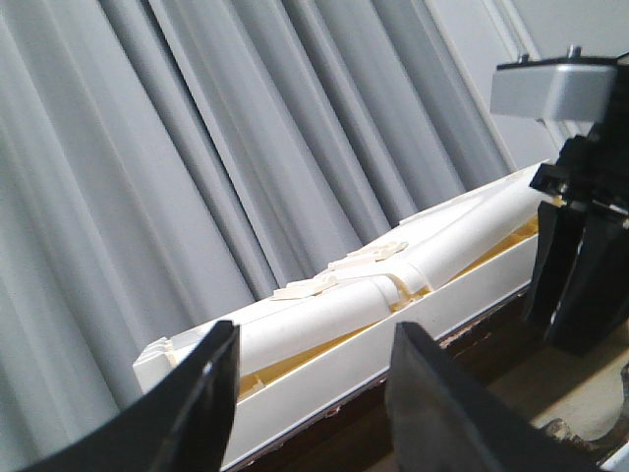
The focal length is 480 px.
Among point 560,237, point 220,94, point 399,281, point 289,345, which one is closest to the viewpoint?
point 560,237

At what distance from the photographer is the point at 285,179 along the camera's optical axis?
35.43 inches

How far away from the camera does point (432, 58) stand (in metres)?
1.065

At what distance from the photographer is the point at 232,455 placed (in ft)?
0.865

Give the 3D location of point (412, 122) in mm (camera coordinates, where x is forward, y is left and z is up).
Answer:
(1022, -205, 198)

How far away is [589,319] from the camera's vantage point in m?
0.239

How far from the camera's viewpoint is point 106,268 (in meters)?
0.764

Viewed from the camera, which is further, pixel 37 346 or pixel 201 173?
pixel 201 173

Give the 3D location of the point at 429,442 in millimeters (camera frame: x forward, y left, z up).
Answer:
(86, -20, -40)

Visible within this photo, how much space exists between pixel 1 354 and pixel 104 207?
0.260 meters

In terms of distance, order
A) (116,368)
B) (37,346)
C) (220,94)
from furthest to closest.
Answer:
(220,94) → (116,368) → (37,346)

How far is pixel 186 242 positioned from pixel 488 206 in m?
0.590

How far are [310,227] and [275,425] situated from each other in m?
0.629

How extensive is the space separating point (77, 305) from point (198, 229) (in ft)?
0.720

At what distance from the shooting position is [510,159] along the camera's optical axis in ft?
3.493

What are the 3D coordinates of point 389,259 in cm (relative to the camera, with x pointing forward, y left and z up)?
(37.1, -5.7, -3.3)

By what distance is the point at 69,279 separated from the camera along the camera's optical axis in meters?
0.782

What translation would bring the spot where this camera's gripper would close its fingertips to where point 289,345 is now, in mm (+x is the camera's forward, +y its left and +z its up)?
(170, 15, -43)

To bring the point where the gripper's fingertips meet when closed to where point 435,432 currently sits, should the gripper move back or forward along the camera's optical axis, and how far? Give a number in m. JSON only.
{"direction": "back", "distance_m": 0.033}

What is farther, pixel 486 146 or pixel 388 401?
pixel 486 146

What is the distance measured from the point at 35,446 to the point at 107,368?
14.1 cm

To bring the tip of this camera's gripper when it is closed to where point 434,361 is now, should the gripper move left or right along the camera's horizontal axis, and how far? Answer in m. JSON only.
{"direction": "right", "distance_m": 0.023}

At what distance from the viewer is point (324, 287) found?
1.193 feet

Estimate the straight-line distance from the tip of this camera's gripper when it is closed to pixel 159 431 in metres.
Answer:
0.053

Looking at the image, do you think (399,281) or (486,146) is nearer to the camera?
(399,281)

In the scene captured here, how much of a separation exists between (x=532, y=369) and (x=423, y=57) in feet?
2.703

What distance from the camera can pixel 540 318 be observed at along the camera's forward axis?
258 millimetres
